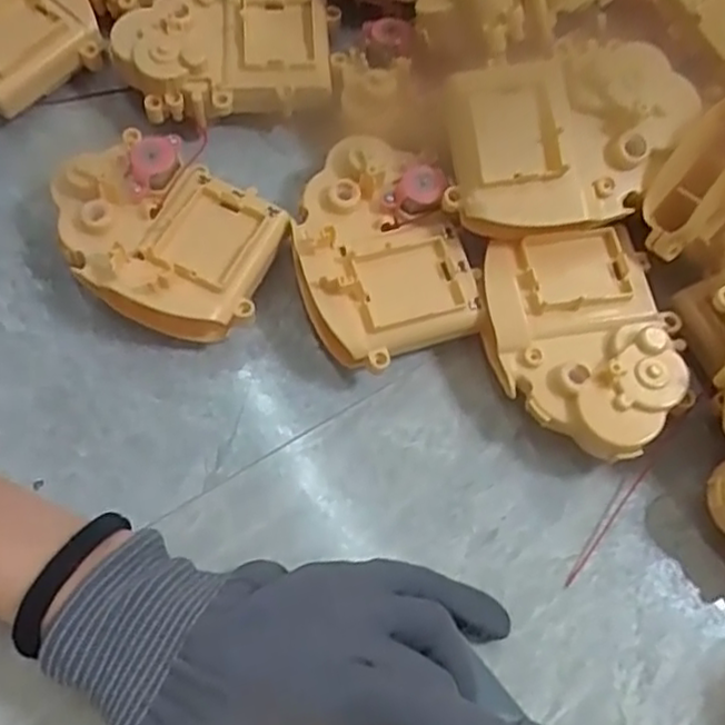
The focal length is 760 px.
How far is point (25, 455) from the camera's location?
0.31 metres

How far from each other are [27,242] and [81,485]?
117 mm

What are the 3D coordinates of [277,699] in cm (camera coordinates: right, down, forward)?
(-2.5, 9.7, 22.0)

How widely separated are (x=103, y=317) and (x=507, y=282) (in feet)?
0.56

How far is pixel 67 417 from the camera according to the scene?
315 mm

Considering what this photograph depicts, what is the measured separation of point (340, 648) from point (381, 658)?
13 millimetres

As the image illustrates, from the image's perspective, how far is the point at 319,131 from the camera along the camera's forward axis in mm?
363

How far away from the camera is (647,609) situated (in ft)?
0.97

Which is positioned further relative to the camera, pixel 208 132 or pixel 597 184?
pixel 208 132

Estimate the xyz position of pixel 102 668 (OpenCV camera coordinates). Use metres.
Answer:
(-0.081, 0.095, 0.238)

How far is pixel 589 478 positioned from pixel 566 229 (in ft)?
0.34

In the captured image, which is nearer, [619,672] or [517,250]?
[619,672]

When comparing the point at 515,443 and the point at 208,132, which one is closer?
the point at 515,443

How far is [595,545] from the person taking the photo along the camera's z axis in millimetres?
303

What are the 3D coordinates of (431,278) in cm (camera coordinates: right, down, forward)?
(2.8, -3.4, 31.3)

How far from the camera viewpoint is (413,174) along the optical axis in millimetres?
322

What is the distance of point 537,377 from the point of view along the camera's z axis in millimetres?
301

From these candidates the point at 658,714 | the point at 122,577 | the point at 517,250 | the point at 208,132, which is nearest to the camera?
the point at 122,577

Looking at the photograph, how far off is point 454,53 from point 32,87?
204mm

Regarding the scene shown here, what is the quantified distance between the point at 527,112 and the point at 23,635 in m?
0.27

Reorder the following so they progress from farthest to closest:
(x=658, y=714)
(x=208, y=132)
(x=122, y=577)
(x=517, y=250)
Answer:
(x=208, y=132) → (x=517, y=250) → (x=658, y=714) → (x=122, y=577)

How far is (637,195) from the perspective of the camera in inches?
12.24

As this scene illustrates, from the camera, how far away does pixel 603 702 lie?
28.2 cm
